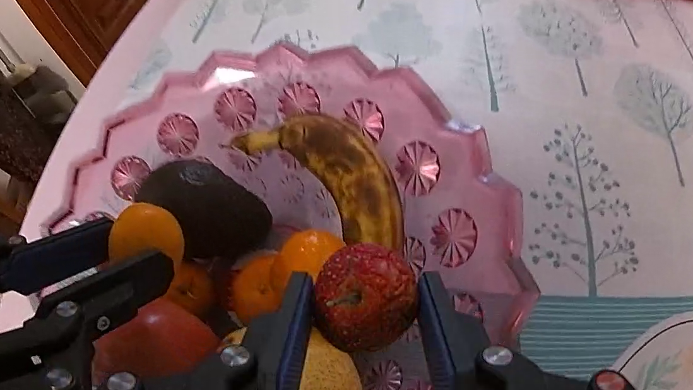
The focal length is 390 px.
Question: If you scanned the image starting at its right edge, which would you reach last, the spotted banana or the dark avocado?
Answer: the dark avocado

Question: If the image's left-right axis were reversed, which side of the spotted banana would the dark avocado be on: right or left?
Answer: right

